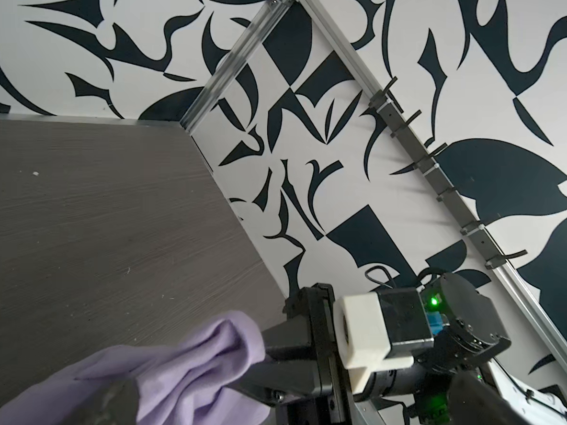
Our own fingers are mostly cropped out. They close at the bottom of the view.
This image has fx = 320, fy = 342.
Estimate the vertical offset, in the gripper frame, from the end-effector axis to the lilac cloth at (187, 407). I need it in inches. Down 3.6 in.
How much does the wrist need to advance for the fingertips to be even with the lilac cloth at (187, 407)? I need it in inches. About 2.3 in.
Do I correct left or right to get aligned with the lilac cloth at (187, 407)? Left.
